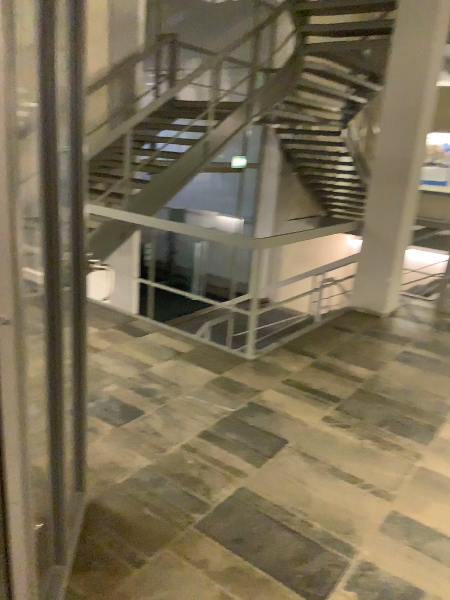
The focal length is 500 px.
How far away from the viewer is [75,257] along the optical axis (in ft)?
4.76

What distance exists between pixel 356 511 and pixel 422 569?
0.35m

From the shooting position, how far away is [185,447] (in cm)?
255

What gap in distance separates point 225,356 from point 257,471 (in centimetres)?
138

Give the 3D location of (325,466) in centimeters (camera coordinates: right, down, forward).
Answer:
(50, 86, 247)

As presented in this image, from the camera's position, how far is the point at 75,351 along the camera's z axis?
1.59 metres

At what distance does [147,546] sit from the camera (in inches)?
74.3

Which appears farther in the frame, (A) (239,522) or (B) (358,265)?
(B) (358,265)

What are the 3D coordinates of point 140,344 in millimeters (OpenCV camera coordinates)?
(-626, 384, 3740)

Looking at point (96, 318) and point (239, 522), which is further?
point (96, 318)

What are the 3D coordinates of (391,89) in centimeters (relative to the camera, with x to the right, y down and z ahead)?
(150, -183, 447)

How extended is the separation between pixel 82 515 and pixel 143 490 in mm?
308

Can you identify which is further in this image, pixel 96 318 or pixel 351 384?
pixel 96 318

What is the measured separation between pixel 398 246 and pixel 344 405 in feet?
7.70

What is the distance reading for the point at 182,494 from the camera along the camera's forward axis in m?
2.19

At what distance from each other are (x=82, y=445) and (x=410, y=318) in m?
3.87

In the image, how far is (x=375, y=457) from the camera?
2588mm

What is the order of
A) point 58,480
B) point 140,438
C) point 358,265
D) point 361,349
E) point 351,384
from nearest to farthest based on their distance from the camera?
point 58,480, point 140,438, point 351,384, point 361,349, point 358,265

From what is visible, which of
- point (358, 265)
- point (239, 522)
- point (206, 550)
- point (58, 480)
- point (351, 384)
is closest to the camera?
point (58, 480)

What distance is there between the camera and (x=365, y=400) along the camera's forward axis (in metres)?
3.19

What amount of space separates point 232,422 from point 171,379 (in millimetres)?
612

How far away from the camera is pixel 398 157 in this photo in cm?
463

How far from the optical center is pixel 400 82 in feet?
14.5
